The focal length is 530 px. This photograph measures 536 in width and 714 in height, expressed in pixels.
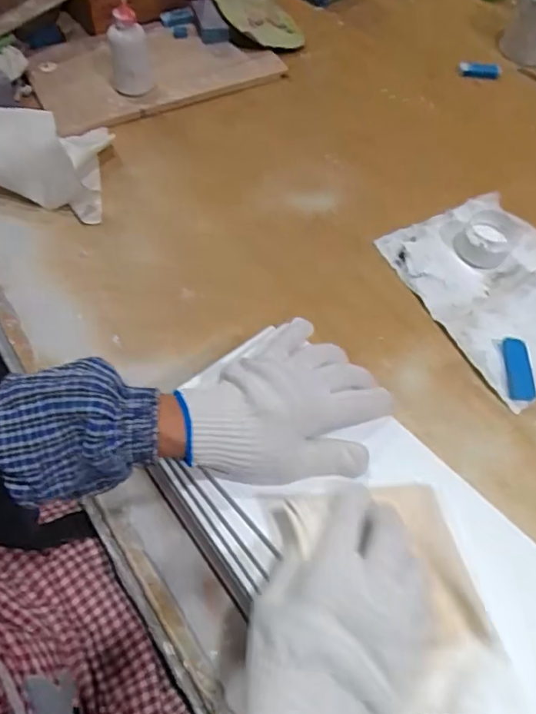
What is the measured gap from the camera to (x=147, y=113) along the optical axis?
2.707 feet

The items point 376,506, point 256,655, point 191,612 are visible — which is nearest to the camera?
point 256,655

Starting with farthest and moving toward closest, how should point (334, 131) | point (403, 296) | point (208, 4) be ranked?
point (208, 4), point (334, 131), point (403, 296)

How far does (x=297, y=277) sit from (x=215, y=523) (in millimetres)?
345

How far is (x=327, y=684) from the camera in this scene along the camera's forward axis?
0.302 meters

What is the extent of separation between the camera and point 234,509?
0.405 metres

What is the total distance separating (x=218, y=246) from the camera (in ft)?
2.226

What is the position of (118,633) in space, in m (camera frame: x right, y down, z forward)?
(-0.139, 0.255, 0.509)

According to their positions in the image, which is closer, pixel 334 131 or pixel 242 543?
pixel 242 543

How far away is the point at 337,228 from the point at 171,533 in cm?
44.2

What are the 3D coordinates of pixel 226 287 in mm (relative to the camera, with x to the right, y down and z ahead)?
(-51, -87, 647)

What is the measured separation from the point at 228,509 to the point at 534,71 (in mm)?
962

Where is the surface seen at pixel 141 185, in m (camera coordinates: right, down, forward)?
(-0.179, -0.244, 0.735)

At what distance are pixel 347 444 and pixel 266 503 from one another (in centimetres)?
7.5

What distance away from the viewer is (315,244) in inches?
27.40

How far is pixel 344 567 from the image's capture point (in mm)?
338

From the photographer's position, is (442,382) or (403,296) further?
(403,296)

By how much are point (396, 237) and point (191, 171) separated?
12.11 inches

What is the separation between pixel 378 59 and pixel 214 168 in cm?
40.7

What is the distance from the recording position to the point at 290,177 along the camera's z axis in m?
0.762

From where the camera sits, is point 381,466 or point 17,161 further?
point 17,161

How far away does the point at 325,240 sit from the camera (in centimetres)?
70.3

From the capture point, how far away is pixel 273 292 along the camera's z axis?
64.8 cm
